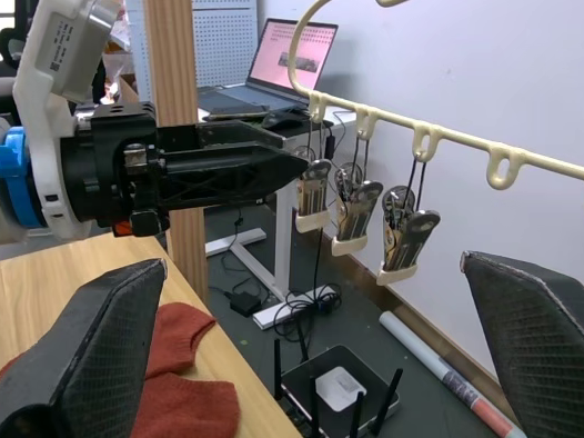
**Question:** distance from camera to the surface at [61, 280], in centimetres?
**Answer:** ~49.0 cm

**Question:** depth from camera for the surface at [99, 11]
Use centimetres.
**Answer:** ~15.9 cm

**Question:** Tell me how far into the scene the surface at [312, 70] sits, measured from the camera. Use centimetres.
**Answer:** ~127.2 cm

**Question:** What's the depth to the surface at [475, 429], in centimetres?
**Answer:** ~104.5 cm

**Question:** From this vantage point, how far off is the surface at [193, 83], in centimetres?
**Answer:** ~45.9 cm

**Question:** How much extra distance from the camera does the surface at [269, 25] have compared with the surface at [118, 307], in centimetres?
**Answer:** ~136.7 cm

